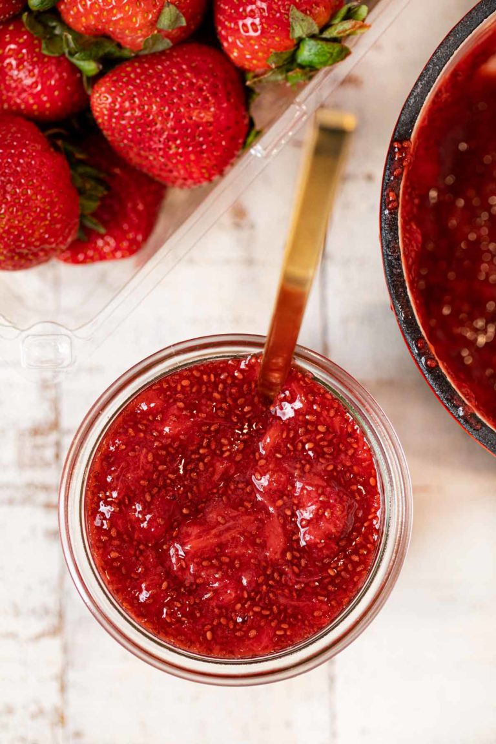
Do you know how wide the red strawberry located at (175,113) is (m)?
About 0.040 meters, judging by the image.
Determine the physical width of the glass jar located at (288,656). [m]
0.099 meters or so.
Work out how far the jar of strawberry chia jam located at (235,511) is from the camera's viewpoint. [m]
Maybe 0.324 meters.
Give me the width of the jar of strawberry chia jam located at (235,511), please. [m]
The jar of strawberry chia jam located at (235,511): about 0.097 meters.
